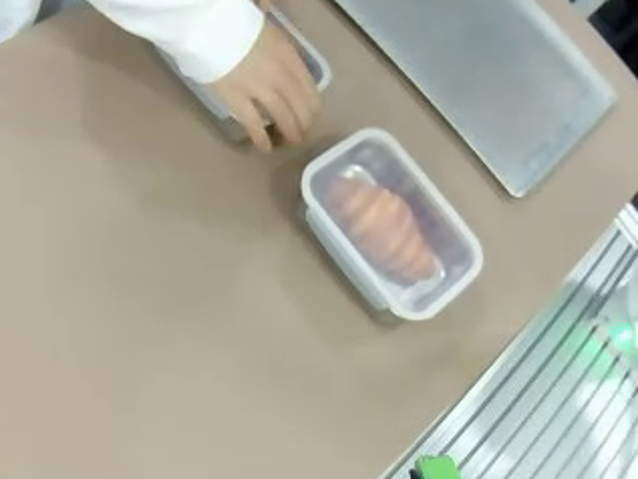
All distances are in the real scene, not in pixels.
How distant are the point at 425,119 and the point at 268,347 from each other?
14.03 inches

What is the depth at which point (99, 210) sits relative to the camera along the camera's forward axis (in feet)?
2.247

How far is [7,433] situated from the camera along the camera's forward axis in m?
0.577

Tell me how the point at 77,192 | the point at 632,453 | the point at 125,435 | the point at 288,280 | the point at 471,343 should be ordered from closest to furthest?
the point at 125,435 < the point at 77,192 < the point at 288,280 < the point at 471,343 < the point at 632,453

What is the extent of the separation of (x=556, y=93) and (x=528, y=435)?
467 mm

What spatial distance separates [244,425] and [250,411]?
0.049ft

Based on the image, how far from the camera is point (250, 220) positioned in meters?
0.740

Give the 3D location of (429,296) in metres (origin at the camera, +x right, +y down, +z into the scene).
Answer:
(0.117, 0.059, 0.758)

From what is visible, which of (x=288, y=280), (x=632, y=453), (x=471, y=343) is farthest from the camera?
(x=632, y=453)

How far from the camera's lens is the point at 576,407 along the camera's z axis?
0.976 meters

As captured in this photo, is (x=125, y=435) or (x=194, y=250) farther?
(x=194, y=250)

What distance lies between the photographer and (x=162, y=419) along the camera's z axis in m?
0.633

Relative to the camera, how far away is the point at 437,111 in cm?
88.9

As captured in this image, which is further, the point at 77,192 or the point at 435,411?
the point at 435,411

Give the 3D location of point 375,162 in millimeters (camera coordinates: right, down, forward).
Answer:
(62, -84, 787)

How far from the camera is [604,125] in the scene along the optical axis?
39.48 inches

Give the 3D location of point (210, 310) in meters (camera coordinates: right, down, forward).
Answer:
(-0.103, 0.068, 0.689)

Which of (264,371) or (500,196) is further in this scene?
(500,196)

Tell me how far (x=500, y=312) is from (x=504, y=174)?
0.592 ft

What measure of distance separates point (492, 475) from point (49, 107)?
2.263 ft

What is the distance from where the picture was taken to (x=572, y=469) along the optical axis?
3.080 ft

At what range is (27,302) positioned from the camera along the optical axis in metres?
0.624

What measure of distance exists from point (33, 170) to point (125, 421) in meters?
0.263
